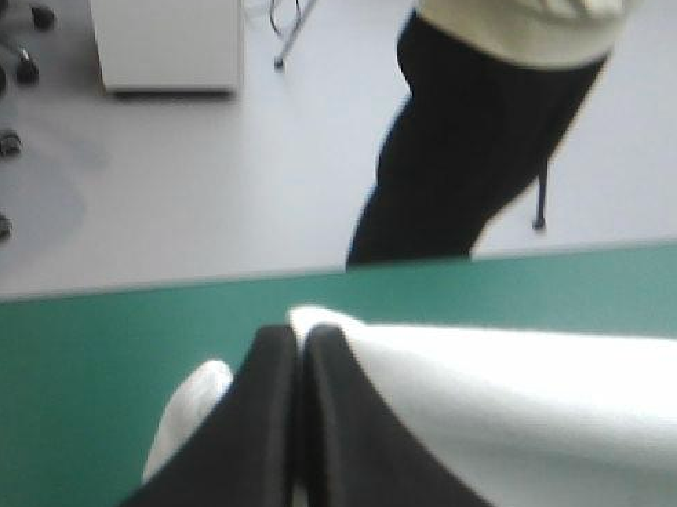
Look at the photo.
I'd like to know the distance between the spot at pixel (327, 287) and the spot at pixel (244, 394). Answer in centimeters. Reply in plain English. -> Around 46.0 centimeters.
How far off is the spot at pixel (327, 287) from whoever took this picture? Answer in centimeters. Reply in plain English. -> Somewhere near 55.3 centimeters.
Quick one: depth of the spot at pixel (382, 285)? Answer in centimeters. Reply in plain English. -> 55.9 centimeters from the camera.
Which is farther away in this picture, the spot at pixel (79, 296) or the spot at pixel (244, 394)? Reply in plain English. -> the spot at pixel (79, 296)
